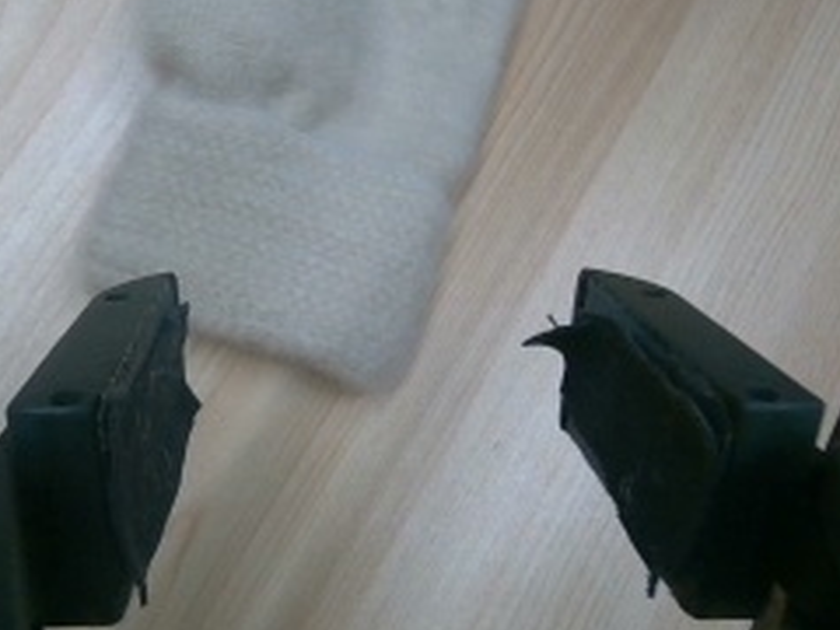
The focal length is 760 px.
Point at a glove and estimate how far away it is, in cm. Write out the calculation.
Position in the image: (327, 26)
Opposite edges: (154, 75), (468, 162)
Apparent size = √((468 - 154)² + (162 - 75)²) = 326 px
Actual size ≈ 7.6 cm
Depth = focal length · actual size / apparent size = 760 · 7.6 / 326 = 17.7 cm
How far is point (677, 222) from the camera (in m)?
0.20
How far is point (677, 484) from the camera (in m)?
0.08
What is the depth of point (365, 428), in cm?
17.5
